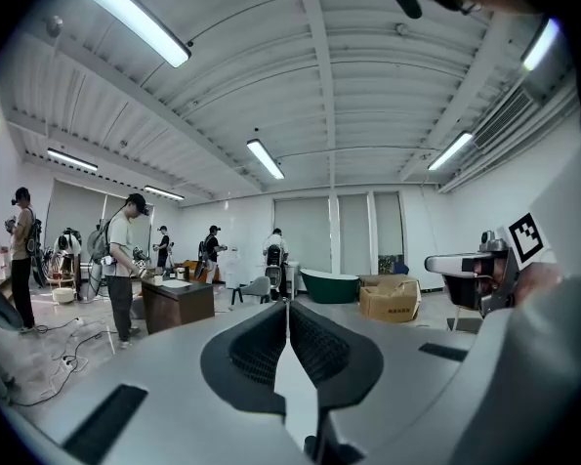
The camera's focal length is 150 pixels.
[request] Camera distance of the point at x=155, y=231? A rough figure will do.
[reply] ~164in.
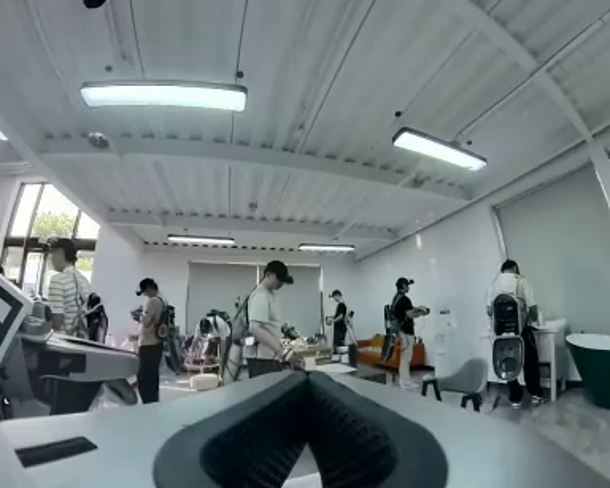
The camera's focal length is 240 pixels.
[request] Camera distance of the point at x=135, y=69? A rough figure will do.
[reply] ~57in.
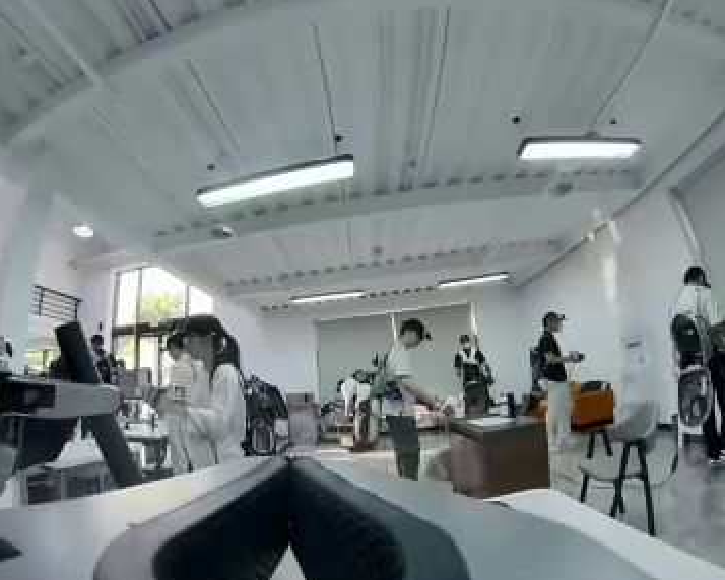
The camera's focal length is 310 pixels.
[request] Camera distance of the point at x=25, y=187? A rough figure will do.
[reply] ~52in.
